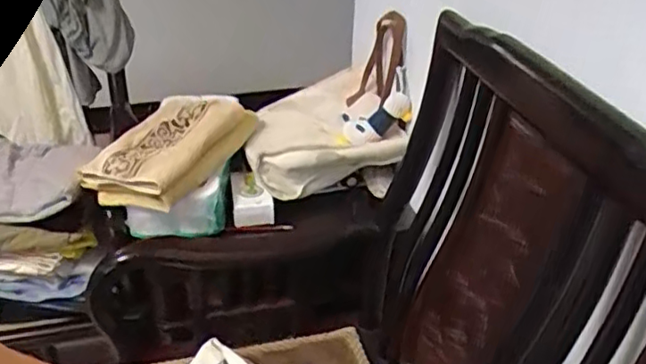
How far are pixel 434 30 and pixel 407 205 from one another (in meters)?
0.39

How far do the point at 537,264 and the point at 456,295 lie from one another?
0.20m

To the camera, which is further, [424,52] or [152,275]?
[152,275]

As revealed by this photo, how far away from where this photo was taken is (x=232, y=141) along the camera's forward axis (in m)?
1.27

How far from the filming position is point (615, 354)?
69.3 cm

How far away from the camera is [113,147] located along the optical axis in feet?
3.88

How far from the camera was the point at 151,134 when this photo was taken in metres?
1.28

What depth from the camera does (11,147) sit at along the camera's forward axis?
1397 mm

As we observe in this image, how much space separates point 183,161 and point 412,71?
0.48 meters

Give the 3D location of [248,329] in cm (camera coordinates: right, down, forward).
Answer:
(-16.0, 31.8, 135.3)

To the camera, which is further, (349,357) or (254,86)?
(254,86)

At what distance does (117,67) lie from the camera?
165.6 cm

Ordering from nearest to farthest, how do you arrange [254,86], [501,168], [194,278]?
1. [501,168]
2. [194,278]
3. [254,86]

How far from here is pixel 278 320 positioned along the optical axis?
4.435 feet

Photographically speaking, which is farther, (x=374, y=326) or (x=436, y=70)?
(x=374, y=326)

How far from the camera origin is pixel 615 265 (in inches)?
27.99

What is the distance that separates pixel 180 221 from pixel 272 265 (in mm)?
203

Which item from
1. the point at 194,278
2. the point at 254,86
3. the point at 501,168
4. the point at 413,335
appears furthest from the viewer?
the point at 254,86

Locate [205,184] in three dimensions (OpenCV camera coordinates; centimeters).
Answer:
(-22.6, 0.4, 121.2)

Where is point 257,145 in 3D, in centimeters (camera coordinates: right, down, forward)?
(-15.3, -8.4, 146.8)

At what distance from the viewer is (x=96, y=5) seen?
1592mm

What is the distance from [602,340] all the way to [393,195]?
2.131 ft

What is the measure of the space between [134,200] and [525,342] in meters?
0.72
